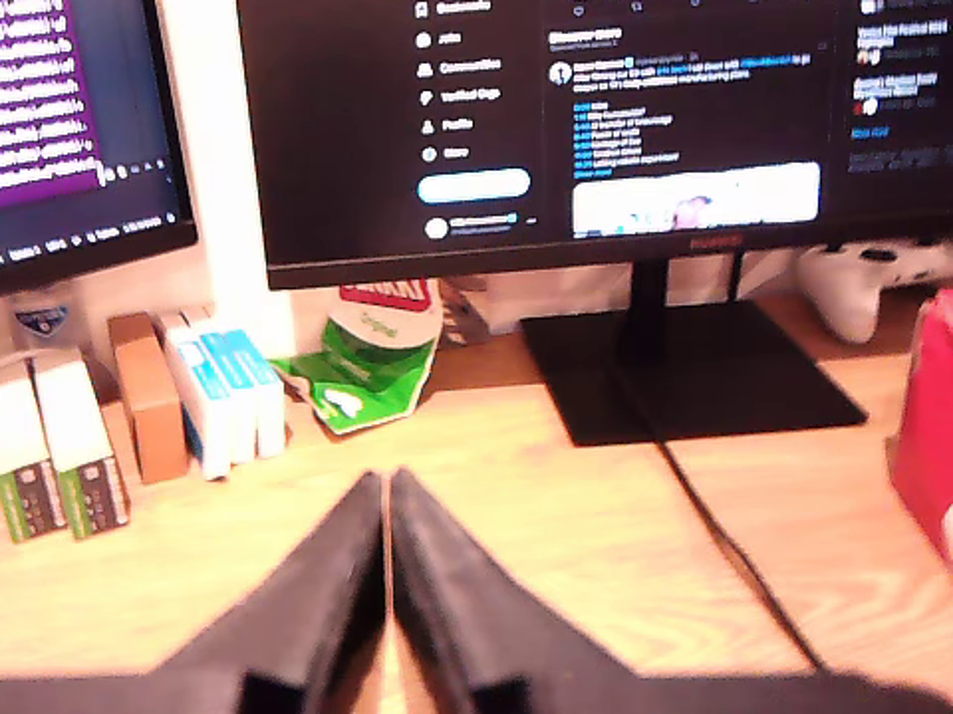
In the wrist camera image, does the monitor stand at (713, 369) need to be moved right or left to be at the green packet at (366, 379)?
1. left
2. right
1
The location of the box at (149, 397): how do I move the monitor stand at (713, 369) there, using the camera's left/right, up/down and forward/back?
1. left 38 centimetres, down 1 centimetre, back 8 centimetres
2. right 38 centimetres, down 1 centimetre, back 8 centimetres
1
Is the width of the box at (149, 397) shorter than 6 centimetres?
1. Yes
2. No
1
